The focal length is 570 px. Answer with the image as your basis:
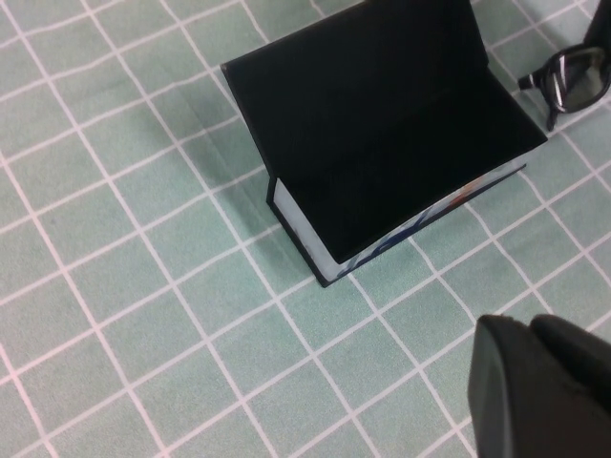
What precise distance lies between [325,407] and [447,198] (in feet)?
0.458

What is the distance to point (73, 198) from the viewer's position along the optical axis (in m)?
0.348

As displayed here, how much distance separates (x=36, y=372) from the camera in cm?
31.1

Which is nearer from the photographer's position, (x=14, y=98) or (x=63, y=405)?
(x=63, y=405)

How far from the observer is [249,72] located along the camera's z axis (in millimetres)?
309

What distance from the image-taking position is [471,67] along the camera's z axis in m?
0.353

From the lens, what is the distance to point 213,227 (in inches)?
13.76

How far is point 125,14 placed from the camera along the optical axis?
0.400 meters

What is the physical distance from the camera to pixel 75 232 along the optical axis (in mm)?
341

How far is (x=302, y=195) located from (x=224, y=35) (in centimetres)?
15.1

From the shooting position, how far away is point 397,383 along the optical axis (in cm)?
32.6

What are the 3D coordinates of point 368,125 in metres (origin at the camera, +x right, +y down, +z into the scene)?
(0.039, -0.065, 0.336)

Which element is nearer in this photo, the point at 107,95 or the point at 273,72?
the point at 273,72

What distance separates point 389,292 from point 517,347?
26.1cm

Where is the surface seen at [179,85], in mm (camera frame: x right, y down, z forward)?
(-81, -101, 384)

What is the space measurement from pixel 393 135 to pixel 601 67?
0.166m

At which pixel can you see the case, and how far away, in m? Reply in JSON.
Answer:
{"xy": [382, 134], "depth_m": 0.337}

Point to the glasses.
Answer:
(578, 81)
